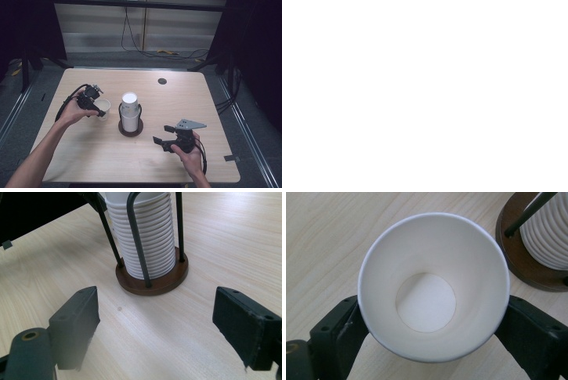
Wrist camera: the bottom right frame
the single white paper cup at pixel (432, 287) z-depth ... 13.7 centimetres.
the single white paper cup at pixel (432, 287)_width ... 6.4 centimetres.
